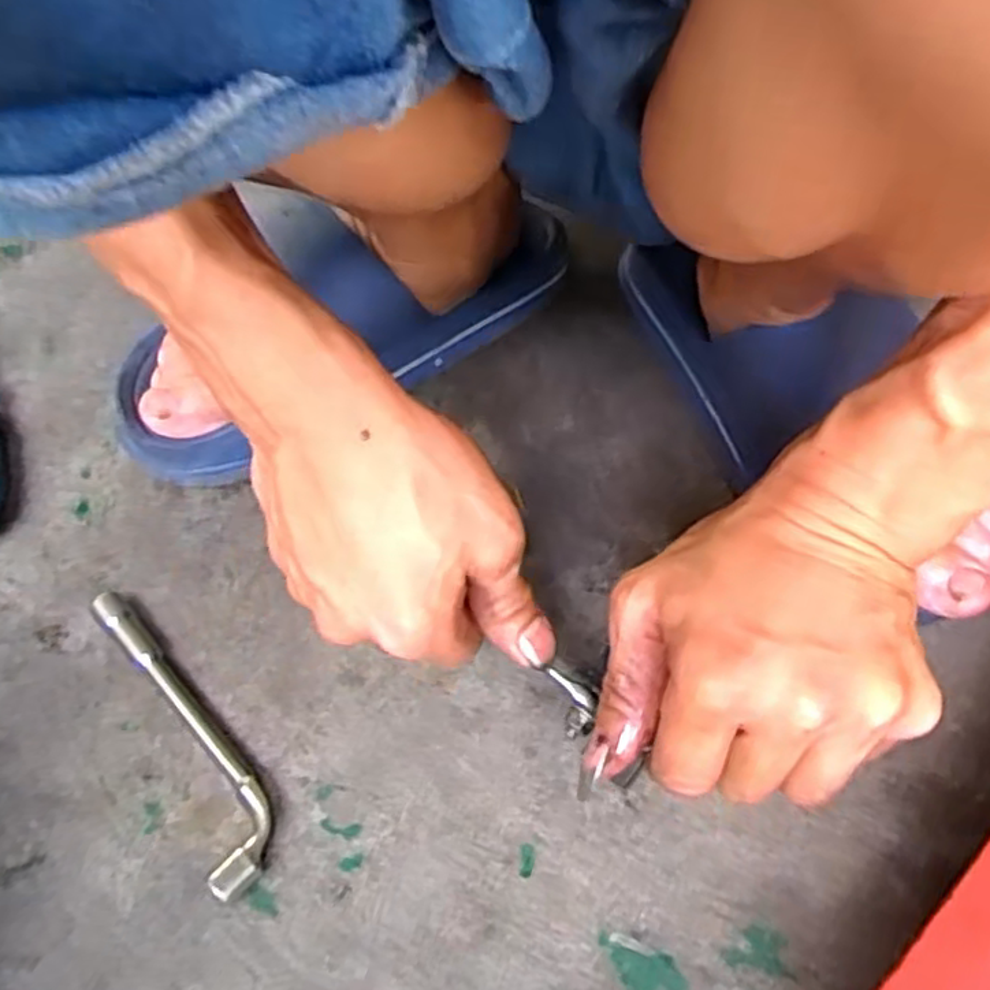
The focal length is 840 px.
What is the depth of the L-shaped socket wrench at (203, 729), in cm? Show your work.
Edge pixels: (115, 591), (242, 894)
Actual size across the line of sight ~ 13.4 cm
Size in the image = sqrt((242 - 115)**2 + (894 - 591)**2) = 329 px
Depth = focal length * actual size / size in the image = 840 * 13.4 / 329 = 34.2 cm
